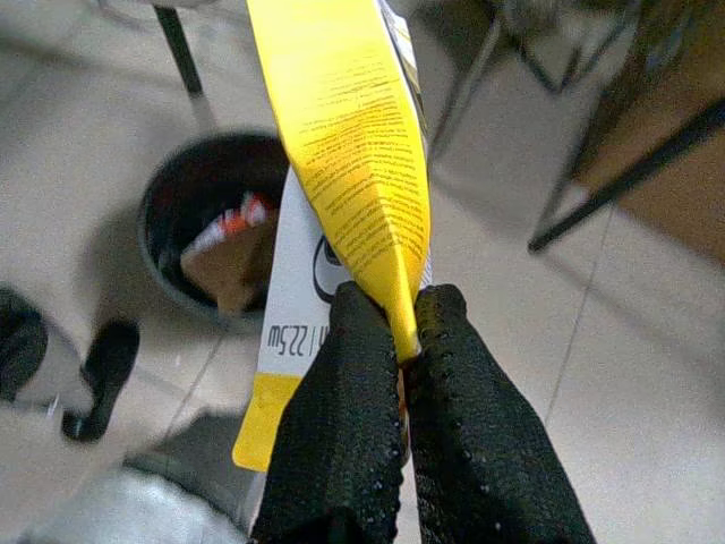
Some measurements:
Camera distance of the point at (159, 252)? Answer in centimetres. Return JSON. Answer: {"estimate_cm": 54.9}
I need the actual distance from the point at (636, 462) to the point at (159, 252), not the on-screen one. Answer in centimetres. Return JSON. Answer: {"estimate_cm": 82.2}
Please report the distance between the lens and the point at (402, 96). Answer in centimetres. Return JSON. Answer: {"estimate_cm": 11.7}
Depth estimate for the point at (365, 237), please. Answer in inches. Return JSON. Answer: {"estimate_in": 4.0}
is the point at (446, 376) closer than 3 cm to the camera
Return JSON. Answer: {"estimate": false}
